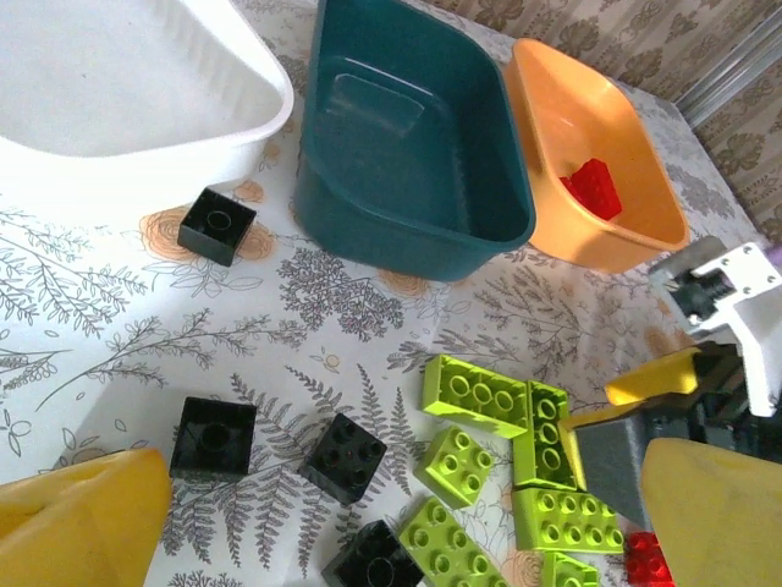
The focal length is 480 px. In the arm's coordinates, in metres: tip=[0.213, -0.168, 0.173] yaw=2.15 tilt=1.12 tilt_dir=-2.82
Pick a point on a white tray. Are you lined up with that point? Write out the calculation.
White tray: pixel (139, 103)
Spot straight below the gripper: (241, 555)
Gap right in the picture ≈ -0.112 m
Gap up in the picture ≈ 0.251 m
Picture right, in the arm's axes = (cos(yaw), sin(yaw)) = (cos(2.15), sin(2.15)) = (-0.547, 0.837)
Picture up, in the arm's axes = (-sin(yaw), cos(yaw)) = (-0.837, -0.547)
Move = gap right × picture right + gap up × picture up = -0.112 × (-0.547, 0.837) + 0.251 × (-0.837, -0.547) = (-0.149, -0.231) m
Goal = tip + move = (0.213, -0.168) + (-0.149, -0.231) = (0.064, -0.399) m
Length of the move = √((-0.149)² + (-0.231)²) = 0.275 m
Lined up (within 0.02 m)? 0.275 ≥ 0.02, so no
